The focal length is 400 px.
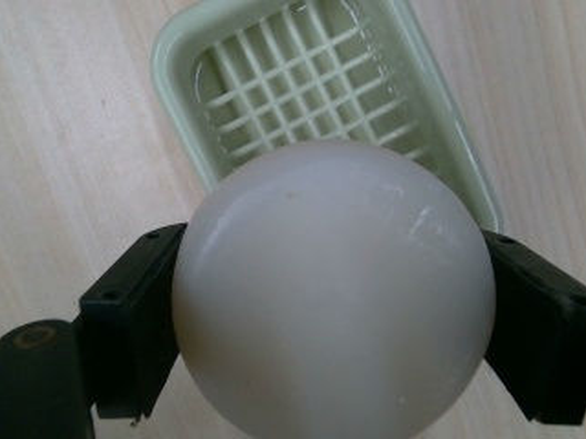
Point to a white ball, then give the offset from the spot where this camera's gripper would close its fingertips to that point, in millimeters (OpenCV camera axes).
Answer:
(334, 289), offset (1, 6, -41)

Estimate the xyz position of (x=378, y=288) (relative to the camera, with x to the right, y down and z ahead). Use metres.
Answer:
(0.015, 0.012, 0.072)

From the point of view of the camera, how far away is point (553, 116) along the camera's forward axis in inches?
6.45

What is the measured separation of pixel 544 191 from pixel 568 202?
0.012 m

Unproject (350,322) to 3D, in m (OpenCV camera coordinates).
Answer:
(0.010, 0.019, 0.073)

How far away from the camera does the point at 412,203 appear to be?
72 mm

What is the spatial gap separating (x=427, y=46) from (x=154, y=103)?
4.05 inches

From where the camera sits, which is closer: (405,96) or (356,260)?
(356,260)

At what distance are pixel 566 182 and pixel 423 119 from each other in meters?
0.075

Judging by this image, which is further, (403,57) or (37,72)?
(37,72)

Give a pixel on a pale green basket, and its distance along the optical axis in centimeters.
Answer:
(178, 70), 12.8 centimeters

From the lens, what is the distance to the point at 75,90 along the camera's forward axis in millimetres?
156

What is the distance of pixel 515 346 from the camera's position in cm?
7.8

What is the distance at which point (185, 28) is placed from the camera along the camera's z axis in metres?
0.126

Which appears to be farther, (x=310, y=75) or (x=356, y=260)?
(x=310, y=75)

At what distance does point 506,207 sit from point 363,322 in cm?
12.4

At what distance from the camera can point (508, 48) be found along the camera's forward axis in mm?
160

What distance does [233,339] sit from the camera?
7.5 cm

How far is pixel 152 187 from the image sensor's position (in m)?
0.161
